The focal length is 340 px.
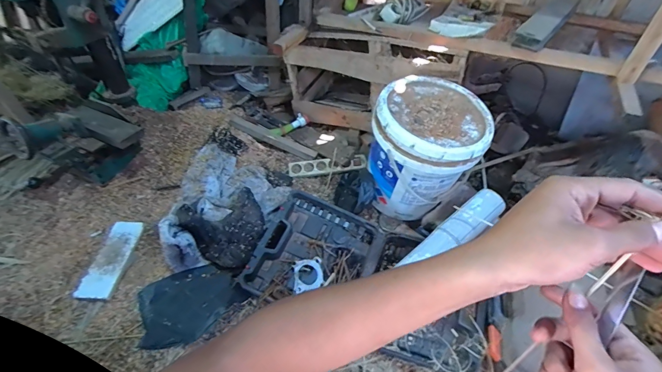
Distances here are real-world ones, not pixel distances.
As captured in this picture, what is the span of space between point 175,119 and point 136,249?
450mm

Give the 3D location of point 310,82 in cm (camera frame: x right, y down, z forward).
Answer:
(-8.2, -42.2, 138.8)

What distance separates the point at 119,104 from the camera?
1.060 meters

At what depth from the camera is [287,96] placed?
1489mm

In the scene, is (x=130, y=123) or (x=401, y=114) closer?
(x=401, y=114)

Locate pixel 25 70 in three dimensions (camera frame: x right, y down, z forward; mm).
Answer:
(-1247, -472, 1389)

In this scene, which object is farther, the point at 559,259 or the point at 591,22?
the point at 591,22

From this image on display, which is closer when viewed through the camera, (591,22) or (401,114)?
(401,114)

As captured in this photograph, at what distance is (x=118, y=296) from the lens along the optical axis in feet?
2.727

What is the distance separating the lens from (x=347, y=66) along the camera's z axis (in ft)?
3.561

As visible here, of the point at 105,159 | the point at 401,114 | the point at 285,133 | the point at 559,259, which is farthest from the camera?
the point at 285,133

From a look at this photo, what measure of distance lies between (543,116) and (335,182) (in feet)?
3.088

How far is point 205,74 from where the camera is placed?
1.430 metres

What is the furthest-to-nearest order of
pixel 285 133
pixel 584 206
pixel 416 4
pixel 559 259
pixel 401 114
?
pixel 285 133, pixel 416 4, pixel 401 114, pixel 584 206, pixel 559 259

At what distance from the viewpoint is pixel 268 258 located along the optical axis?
0.872 m

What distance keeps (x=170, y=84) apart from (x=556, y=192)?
1452mm

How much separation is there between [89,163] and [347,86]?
1050 mm

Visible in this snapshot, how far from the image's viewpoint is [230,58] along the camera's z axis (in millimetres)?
1388

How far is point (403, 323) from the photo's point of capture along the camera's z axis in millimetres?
279

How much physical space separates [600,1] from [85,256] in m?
1.826

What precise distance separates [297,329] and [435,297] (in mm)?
120

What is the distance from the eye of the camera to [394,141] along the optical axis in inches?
32.85

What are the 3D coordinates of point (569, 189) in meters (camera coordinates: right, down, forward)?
(0.173, 0.003, 0.247)
